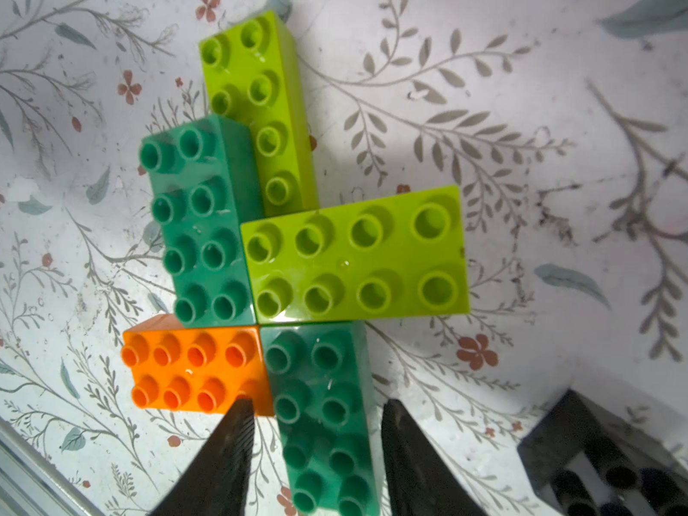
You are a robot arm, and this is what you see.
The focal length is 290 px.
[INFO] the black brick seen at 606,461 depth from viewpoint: 9.6 centimeters
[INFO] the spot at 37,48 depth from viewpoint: 14.0 centimeters
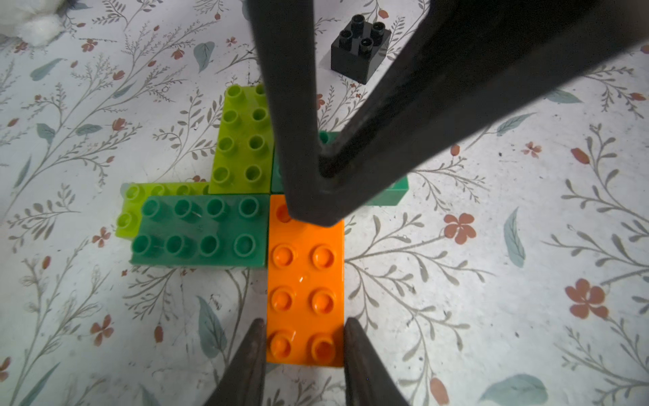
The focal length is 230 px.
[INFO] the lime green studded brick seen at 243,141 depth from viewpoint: 10.9 centimeters
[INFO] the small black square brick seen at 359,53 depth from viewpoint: 14.8 centimeters
